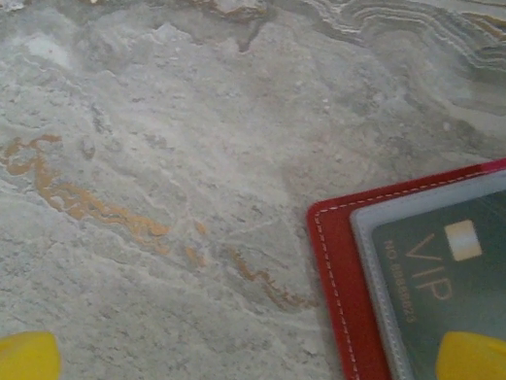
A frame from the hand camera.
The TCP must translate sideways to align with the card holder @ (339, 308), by twenty-nine millimetres to the right.
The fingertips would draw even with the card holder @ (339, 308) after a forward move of twenty-six millimetres.
